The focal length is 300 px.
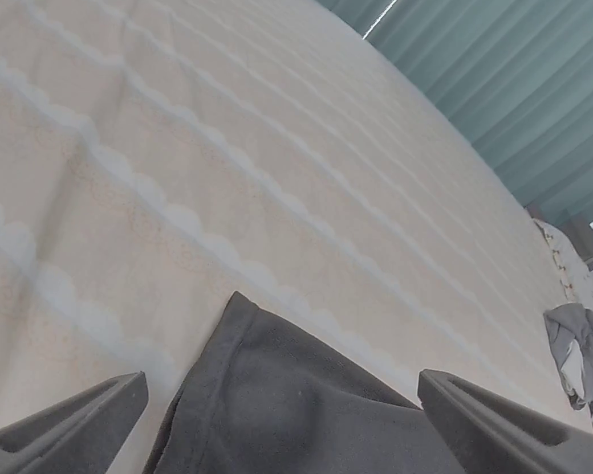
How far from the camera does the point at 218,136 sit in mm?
224

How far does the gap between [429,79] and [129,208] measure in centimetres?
158.7

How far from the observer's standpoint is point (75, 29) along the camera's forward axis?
0.19 meters

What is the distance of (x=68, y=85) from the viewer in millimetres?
159

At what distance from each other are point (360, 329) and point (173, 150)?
18.5cm

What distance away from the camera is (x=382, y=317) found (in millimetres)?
231

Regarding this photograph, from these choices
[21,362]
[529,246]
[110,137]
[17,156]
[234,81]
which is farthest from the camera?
[529,246]

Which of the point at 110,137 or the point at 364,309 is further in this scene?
the point at 364,309

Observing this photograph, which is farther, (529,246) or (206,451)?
(529,246)

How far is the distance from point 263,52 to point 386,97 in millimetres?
364

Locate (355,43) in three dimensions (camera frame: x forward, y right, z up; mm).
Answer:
(855, 200, 633)

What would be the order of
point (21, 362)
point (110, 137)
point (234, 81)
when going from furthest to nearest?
point (234, 81) → point (110, 137) → point (21, 362)

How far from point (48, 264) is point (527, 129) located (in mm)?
1843

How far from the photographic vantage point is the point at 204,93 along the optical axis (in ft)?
0.80

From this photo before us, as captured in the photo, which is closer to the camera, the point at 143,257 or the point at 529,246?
the point at 143,257

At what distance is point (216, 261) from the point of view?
171 millimetres

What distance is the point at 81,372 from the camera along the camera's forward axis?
102 millimetres

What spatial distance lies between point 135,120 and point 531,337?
2.122 feet

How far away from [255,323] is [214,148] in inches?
5.36

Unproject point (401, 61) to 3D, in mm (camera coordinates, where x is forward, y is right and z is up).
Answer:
(1303, 533, 869)

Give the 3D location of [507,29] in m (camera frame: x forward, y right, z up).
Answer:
(1.022, 0.989, 0.949)

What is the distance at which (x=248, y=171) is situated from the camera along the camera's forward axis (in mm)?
225

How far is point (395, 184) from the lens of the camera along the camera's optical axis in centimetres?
37.8
